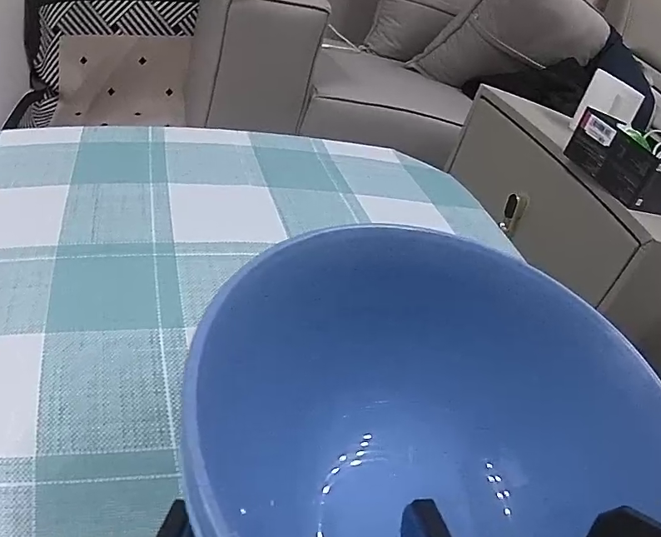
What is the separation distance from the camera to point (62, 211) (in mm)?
311

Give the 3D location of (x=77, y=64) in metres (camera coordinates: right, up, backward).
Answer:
(-0.793, 0.707, -1.429)

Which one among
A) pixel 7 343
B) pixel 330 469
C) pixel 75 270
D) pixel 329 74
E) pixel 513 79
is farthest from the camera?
pixel 513 79

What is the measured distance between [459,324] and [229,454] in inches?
4.37

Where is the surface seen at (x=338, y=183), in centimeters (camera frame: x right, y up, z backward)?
(0.7, 7.3, -43.1)

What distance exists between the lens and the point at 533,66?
1199 mm

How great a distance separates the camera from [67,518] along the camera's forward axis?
160mm

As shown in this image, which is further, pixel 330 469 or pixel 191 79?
pixel 191 79

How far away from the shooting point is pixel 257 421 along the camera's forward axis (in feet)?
0.488

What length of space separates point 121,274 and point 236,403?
0.563 ft

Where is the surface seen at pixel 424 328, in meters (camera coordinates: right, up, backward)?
(0.038, -0.023, -0.200)

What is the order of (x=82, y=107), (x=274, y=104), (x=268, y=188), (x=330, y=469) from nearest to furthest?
(x=330, y=469) → (x=268, y=188) → (x=274, y=104) → (x=82, y=107)

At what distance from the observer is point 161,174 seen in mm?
374

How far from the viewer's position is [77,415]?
0.649 ft

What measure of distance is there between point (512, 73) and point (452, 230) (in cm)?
100.7

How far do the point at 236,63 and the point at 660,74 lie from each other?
6.080 ft

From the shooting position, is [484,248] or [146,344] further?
[146,344]

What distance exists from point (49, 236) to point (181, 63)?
1.449m

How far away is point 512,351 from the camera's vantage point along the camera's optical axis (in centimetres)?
19.8

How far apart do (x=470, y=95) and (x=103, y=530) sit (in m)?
1.352

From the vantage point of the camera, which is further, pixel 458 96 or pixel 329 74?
pixel 458 96

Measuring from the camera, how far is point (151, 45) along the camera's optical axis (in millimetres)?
1471

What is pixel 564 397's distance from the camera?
7.34 inches
